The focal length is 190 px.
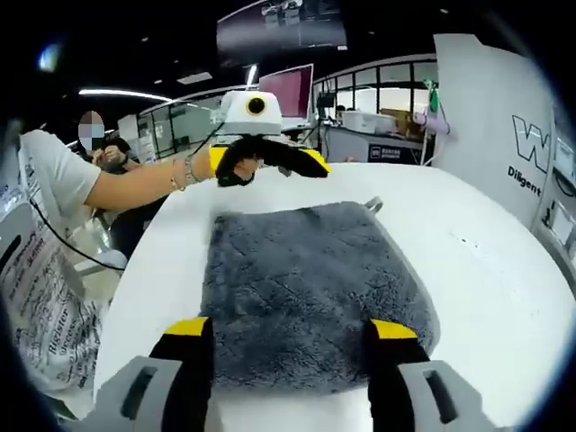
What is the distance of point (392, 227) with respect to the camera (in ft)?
0.980

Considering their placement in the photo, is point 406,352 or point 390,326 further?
point 390,326

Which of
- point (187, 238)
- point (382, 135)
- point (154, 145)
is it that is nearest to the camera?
point (187, 238)

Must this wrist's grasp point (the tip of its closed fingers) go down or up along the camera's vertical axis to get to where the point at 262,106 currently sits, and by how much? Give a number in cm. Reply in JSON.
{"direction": "up", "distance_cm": 22.7}

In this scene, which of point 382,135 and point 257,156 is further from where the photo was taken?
point 382,135

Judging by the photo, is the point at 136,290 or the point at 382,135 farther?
the point at 382,135

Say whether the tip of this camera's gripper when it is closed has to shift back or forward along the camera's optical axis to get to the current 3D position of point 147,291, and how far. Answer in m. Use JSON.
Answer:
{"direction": "forward", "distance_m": 0.064}

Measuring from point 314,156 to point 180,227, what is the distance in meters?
0.275

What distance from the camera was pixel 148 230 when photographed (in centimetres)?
31.1

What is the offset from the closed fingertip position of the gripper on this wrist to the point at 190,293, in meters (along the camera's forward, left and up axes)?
(0.068, 0.130, -0.021)

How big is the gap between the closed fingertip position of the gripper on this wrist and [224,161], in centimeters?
14.6

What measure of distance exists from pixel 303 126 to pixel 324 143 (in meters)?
2.338

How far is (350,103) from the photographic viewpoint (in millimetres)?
3948

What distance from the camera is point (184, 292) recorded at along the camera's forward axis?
0.648 ft

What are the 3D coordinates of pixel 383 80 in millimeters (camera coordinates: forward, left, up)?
(2692, -1990, 3168)

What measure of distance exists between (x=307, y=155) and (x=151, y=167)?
0.333 metres

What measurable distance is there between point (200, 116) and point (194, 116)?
18.9 cm

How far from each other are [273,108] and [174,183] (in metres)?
0.239

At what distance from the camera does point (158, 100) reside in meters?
3.913

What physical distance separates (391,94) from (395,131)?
1744 mm

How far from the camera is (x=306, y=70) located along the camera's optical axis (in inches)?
20.56

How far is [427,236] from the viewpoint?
271 mm

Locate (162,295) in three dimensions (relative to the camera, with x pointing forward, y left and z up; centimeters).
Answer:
(18.9, 15.9, -8.2)

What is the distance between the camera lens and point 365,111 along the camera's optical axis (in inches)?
140.03

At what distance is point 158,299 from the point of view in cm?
18.4

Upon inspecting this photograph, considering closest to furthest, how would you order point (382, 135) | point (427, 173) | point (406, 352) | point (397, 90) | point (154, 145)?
1. point (406, 352)
2. point (427, 173)
3. point (382, 135)
4. point (397, 90)
5. point (154, 145)

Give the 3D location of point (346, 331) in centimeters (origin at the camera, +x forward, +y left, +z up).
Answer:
(11.3, -3.9, -7.0)
